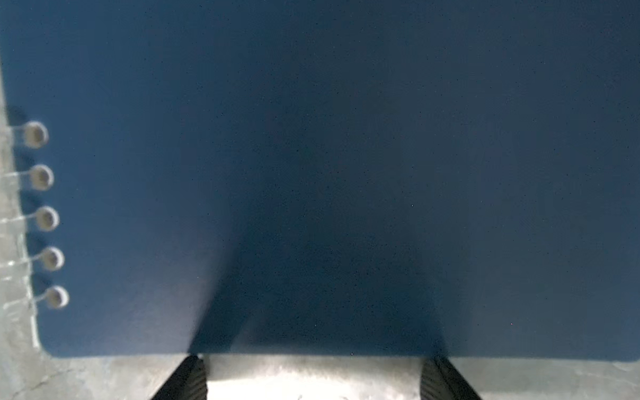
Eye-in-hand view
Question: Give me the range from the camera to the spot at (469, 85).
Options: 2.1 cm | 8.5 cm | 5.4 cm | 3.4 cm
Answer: 8.5 cm

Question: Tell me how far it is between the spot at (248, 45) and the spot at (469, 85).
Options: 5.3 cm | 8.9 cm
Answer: 5.3 cm

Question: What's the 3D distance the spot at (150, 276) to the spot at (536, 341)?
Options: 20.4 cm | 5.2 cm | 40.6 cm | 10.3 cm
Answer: 10.3 cm

